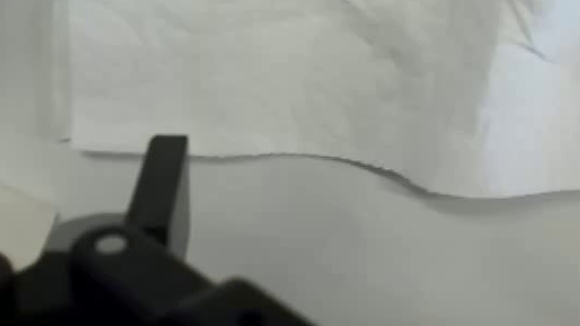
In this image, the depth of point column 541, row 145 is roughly 11.7 inches.
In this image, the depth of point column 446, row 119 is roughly 11.4 inches.
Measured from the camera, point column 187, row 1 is 10.5 inches away.
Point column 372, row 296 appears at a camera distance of 13.1 inches.
